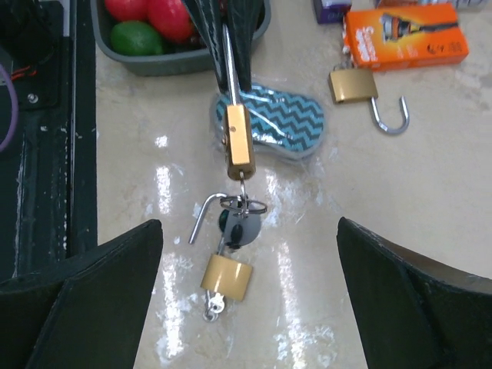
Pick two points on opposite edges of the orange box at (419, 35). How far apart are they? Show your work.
True size ~ 18.4 cm
Edge pixels: (344, 42), (461, 32)
Size in pixels = sqrt((461 - 344)**2 + (42 - 32)**2) = 117 px
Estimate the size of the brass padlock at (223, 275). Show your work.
True size ~ 5.5 cm
Edge pixels: (206, 270), (247, 284)
Size in pixels = sqrt((247 - 206)**2 + (284 - 270)**2) = 43 px
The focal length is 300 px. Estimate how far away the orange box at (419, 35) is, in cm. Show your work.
Distance = focal length * true size / size in pixels = 300 * 18.4 / 117 = 47.2 cm
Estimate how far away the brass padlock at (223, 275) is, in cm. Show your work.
Distance = focal length * true size / size in pixels = 300 * 5.5 / 43 = 38.4 cm
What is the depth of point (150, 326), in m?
0.380
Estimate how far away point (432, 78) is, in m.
0.475
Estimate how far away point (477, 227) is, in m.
0.414
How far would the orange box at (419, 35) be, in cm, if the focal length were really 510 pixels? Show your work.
Distance = focal length * true size / size in pixels = 510 * 18.4 / 117 = 80.2 cm
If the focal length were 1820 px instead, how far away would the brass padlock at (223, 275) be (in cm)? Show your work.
Distance = focal length * true size / size in pixels = 1820 * 5.5 / 43 = 232.8 cm
